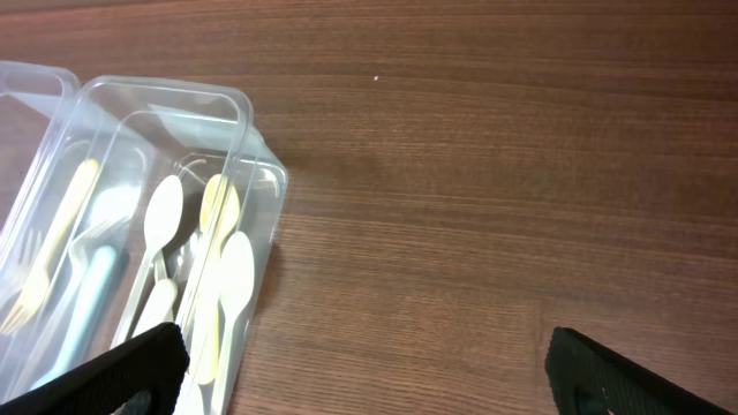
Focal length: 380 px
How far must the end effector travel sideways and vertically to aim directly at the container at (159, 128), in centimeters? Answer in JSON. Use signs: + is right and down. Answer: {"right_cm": -16.6, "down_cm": -0.4}
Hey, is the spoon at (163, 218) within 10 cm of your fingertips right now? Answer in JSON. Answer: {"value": false}
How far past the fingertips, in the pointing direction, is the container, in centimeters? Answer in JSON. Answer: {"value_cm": 22.3}
